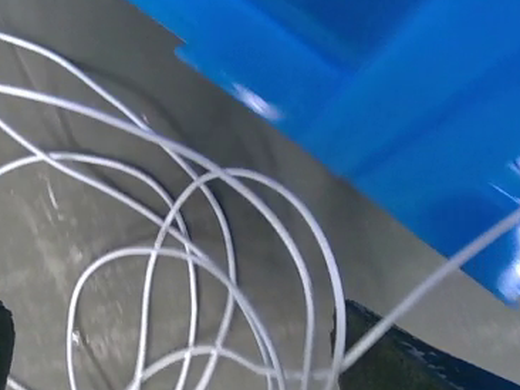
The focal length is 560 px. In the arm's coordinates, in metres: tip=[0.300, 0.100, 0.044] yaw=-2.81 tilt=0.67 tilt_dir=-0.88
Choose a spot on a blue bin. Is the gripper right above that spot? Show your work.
Blue bin: pixel (439, 40)
Spot straight below the gripper: (199, 276)
Error right in the picture: about 0.049 m
Error up in the picture: about 0.063 m
Picture right, in the arm's axes = (cos(yaw), sin(yaw)) = (cos(-2.81), sin(-2.81)) = (-0.946, -0.326)
Picture up, in the arm's axes = (-sin(yaw), cos(yaw)) = (0.326, -0.946)
Move = error right * picture right + error up * picture up = 0.049 * (-0.946, -0.326) + 0.063 * (0.326, -0.946) = (-0.026, -0.076) m
New position = tip + move = (0.300, 0.100) + (-0.026, -0.076) = (0.274, 0.024) m
Length of the move = sqrt((-0.026)^2 + (-0.076)^2) = 0.080 m
Lined up (within 0.02 m)? 0.080 >= 0.02, so no
